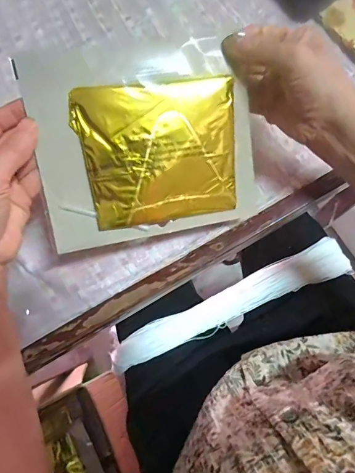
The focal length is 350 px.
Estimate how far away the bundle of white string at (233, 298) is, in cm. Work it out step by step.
Endpoints: (115, 355), (342, 252)
True span ≈ 36.9 cm
Span in pixels = √((342 − 115)² + (355 − 252)²) = 249 px
Distance from the camera = focal length × true span ÷ span in pixels = 350 × 36.9 ÷ 249 = 51.9 cm
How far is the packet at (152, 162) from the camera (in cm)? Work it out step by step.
Endpoints: (68, 124), (234, 124)
True span ≈ 14.9 cm
Span in pixels = 234 − 68 = 166 px
Distance from the camera = focal length × true span ÷ span in pixels = 350 × 14.9 ÷ 166 = 31.4 cm
